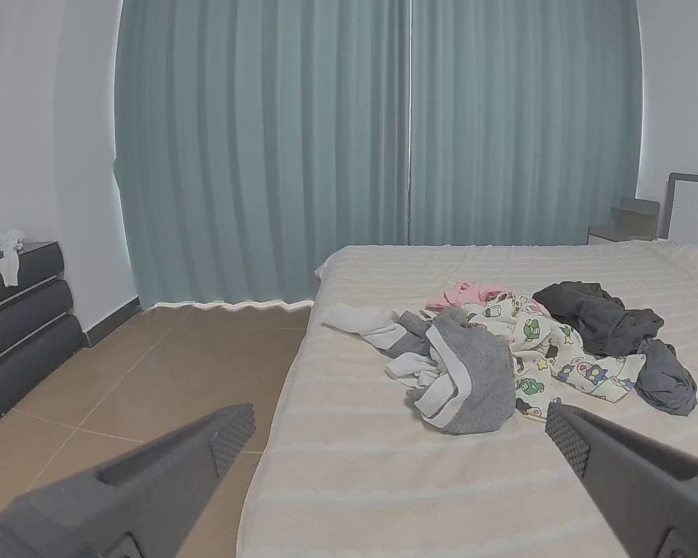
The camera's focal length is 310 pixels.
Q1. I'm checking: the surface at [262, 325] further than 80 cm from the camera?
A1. Yep.

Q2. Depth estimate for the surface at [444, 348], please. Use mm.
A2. 484 mm from the camera.

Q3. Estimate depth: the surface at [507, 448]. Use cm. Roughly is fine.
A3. The depth is 35 cm.

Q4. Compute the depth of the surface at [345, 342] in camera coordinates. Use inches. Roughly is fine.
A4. The depth is 26 in.

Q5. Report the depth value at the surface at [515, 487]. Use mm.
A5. Approximately 295 mm.

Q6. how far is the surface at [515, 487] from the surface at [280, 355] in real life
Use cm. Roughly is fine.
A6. Estimated: 122 cm.

